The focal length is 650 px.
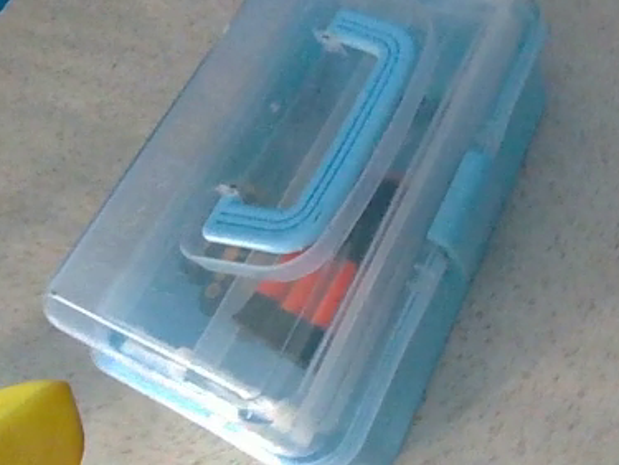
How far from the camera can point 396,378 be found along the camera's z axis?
295mm

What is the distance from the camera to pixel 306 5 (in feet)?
1.070

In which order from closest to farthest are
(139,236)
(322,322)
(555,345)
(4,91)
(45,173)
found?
(322,322), (139,236), (555,345), (45,173), (4,91)

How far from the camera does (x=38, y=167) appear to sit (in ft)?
1.824

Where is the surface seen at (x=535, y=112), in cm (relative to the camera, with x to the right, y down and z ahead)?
(13.3, -7.0, 36.3)

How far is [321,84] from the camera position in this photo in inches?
11.78

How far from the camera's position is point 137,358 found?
28.6cm

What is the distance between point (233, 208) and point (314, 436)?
0.099m

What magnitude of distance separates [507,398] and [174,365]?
0.161m

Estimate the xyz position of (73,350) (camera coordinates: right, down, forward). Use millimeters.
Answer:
(-152, 76, 448)

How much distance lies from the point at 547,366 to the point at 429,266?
9.1cm

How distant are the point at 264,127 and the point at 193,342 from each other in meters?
0.099

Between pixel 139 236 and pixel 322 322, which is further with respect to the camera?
pixel 139 236

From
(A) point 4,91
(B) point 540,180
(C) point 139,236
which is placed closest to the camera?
(C) point 139,236

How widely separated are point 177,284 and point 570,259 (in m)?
0.202

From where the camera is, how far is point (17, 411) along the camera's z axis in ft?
0.287

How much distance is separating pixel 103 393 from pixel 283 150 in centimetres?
21.9

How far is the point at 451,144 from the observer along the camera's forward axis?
0.935 feet

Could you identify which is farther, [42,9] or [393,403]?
[42,9]

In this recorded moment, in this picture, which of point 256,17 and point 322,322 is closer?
point 322,322

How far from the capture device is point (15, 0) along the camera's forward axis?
2.336ft

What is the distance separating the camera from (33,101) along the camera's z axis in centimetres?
60.5

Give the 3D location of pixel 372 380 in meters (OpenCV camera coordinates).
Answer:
(0.027, 0.061, 0.275)
